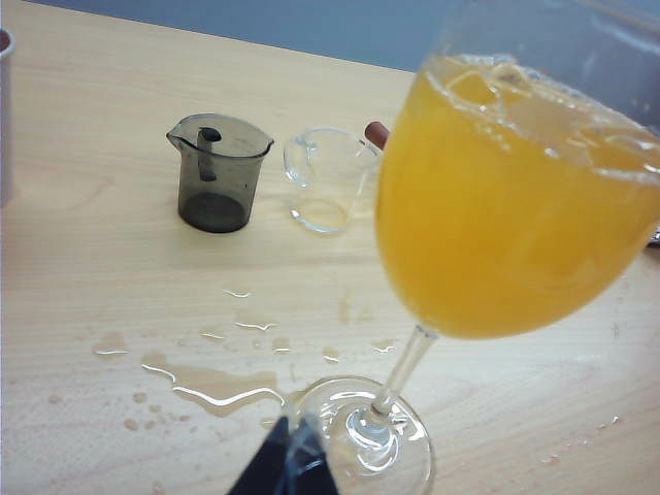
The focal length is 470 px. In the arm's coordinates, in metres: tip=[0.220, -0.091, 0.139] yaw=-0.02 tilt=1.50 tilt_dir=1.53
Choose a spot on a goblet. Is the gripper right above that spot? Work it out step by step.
Goblet: pixel (505, 197)
Spot straight below the gripper: below the picture
Error right in the picture ≈ 0.037 m
Error up in the picture ≈ 0.035 m
Picture right, in the arm's axes = (cos(yaw), sin(yaw)) = (cos(-0.02), sin(-0.02)) = (1.000, -0.020)
Picture up, in the arm's axes = (-sin(yaw), cos(yaw)) = (0.020, 1.000)
Move = error right * picture right + error up * picture up = 0.037 * (1.000, -0.020) + 0.035 * (0.020, 1.000) = (0.038, 0.034) m
Target = tip + move = (0.220, -0.091) + (0.038, 0.034) = (0.258, -0.057) m
Length of the move = sqrt(0.038^2 + 0.034^2) = 0.051 m
Lined up (within 0.02 m)? 0.051 >= 0.02, so no
